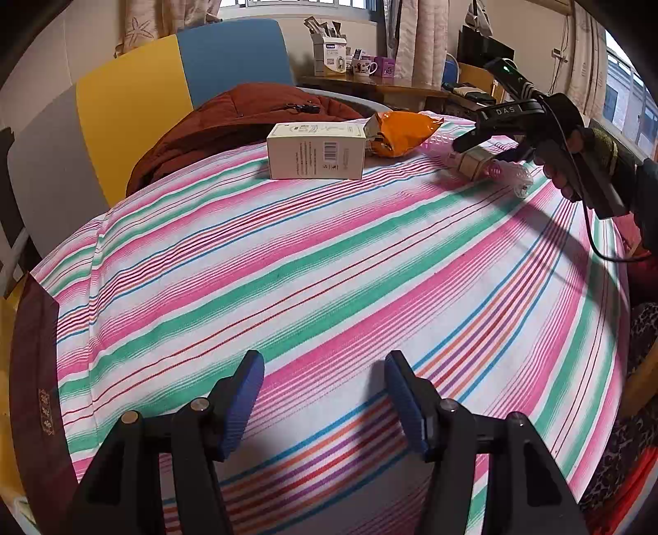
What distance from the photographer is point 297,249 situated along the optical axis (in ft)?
0.59

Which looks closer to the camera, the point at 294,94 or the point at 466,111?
the point at 294,94

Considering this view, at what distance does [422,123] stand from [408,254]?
20.2 centimetres

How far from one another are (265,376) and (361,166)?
0.21 meters

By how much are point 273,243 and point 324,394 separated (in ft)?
0.38

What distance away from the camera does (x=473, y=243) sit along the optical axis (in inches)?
7.29

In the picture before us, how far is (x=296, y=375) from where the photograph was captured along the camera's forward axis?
123mm

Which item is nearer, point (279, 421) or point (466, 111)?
point (279, 421)

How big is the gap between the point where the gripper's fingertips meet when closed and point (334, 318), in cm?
2.3

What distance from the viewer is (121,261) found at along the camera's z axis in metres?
0.18

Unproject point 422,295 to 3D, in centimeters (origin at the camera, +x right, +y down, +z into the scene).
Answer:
(6.4, 0.5, 15.3)

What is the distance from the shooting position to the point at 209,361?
0.13 m

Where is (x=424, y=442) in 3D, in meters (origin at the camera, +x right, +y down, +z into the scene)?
(0.030, 0.046, 0.060)

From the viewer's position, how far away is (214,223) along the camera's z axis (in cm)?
20.3

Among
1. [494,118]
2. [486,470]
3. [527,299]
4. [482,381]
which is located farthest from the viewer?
[494,118]

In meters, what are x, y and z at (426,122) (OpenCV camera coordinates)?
(0.130, -0.206, 0.250)

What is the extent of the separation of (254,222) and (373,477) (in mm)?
198

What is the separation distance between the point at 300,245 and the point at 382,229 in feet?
0.22

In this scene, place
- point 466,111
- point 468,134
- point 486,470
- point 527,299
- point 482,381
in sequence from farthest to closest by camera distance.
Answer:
point 466,111, point 468,134, point 527,299, point 482,381, point 486,470

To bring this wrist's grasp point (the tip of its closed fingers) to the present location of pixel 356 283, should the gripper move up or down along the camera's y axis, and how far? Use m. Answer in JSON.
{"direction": "up", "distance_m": 0.037}

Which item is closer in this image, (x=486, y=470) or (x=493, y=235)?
(x=486, y=470)

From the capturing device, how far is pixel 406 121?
9.57 inches

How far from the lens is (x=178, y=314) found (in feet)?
0.48

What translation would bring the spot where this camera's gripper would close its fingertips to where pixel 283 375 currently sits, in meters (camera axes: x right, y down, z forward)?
(-0.020, 0.010, -0.007)

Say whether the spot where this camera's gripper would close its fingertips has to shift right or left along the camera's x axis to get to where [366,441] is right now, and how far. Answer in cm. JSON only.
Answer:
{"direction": "right", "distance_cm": 2.0}

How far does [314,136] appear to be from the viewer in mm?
210

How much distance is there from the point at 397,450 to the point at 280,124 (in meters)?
0.30
